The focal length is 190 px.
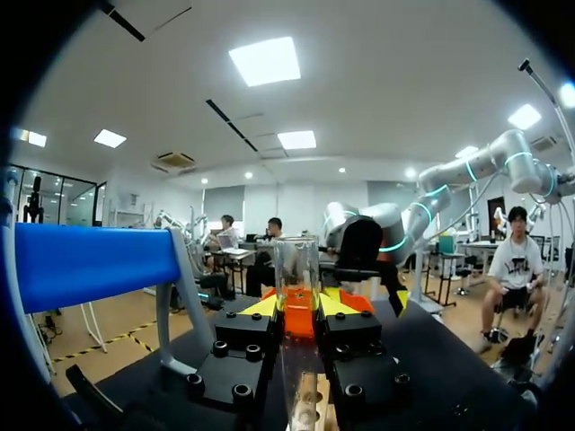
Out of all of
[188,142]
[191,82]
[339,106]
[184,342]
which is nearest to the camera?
[184,342]

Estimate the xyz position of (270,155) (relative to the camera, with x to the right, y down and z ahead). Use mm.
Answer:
(-553, -1460, 3826)

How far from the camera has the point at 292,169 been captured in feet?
14.555

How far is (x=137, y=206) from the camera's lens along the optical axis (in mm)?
3381

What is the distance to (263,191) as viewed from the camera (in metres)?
5.577

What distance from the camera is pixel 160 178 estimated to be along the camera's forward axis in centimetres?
417.3

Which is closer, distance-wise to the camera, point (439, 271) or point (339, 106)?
point (339, 106)

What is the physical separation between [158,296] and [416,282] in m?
2.598

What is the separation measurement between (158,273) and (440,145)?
4197mm

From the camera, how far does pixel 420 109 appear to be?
184.9 cm

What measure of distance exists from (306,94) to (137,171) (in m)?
4.319

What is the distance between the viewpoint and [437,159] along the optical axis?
3.324 m

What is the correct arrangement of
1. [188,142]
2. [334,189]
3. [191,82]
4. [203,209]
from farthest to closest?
1. [203,209]
2. [334,189]
3. [188,142]
4. [191,82]

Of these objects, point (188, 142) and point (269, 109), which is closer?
point (269, 109)

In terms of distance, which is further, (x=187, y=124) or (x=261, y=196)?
(x=261, y=196)

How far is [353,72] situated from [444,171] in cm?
168.6

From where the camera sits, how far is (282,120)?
250.8 cm

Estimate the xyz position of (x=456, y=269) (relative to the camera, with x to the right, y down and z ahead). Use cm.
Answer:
(311.9, 87.9, 268.2)

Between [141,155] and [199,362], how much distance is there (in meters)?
4.315

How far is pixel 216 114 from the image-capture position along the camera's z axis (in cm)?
214.1

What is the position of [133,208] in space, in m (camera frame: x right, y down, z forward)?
(-3.812, -0.376, 3.219)

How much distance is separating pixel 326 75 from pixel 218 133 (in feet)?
6.398

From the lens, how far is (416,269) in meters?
2.064
